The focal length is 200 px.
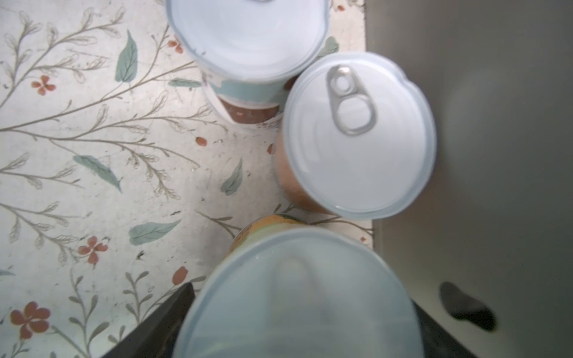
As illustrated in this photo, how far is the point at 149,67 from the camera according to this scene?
5.50 inches

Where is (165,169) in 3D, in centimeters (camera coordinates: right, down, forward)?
(-8.2, -0.6, 13.6)

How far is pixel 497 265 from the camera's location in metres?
0.078

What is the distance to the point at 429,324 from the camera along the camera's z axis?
68 millimetres

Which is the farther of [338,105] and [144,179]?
[144,179]

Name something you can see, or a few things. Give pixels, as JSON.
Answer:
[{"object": "orange can", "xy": [297, 294]}]

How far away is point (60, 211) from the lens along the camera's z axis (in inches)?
4.88

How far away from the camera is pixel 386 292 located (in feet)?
0.203

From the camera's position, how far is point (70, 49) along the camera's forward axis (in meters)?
0.133

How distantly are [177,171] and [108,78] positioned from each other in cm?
7.4

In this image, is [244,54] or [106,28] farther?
[106,28]

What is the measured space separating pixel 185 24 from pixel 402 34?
5.04 inches

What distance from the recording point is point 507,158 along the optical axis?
0.248ft

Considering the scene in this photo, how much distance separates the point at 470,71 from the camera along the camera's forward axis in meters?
0.088

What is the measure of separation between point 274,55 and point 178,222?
0.112 metres

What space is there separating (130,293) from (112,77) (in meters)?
0.134

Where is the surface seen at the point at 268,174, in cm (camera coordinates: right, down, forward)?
(-1.3, -0.3, 14.7)
